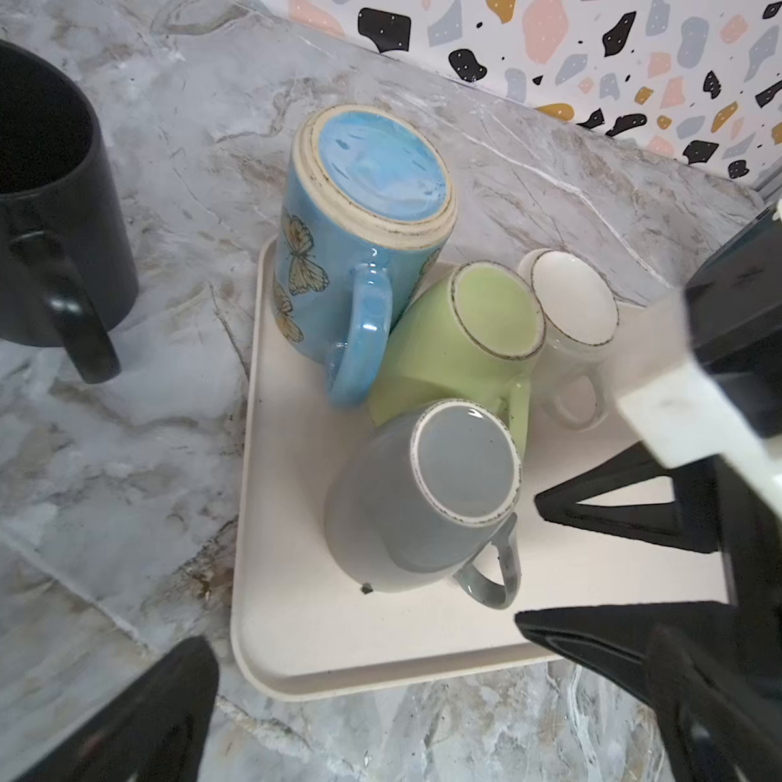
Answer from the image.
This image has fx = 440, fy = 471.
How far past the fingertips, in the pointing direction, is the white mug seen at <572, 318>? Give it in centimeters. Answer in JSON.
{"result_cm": 20.4}
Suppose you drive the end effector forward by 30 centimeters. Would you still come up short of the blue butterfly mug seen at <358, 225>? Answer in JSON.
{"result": false}
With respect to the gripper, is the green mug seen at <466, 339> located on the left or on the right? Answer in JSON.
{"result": "right"}
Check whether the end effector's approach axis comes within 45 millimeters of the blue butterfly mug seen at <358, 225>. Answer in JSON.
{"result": false}
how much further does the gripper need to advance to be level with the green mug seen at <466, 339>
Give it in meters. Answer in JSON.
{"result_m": 0.134}
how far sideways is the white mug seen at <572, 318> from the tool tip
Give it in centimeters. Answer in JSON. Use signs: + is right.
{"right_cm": 8.6}
